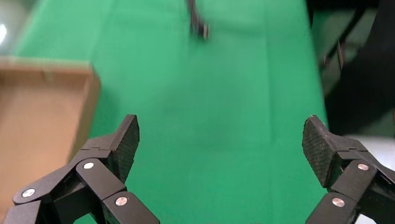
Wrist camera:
Based on this photo, what's the distance between the box wall near (88, 98) and the spot at pixel (231, 188)?
=> They're about 26.0 cm apart.
Which is nearer to the camera, would you say: the spot at pixel (47, 190) or the box wall near (88, 98)?
=> The closer one is the spot at pixel (47, 190).
Please tell me whether the spot at pixel (92, 165) or the spot at pixel (231, 188) is farther from the camera.
=> The spot at pixel (231, 188), I'd say.
Tell me how far it is between the spot at pixel (321, 161) and the spot at pixel (221, 112).
=> About 31.1 cm, straight-line.
For this image, determine the depth of the spot at pixel (221, 112).
=> Looks like 43.6 cm.
Has the spot at pixel (236, 115) got more than 30 cm of space between it and the camera?
=> Yes
Tell me the distance from the viewpoint to the spot at pixel (321, 161).
=> Approximately 12.7 cm.
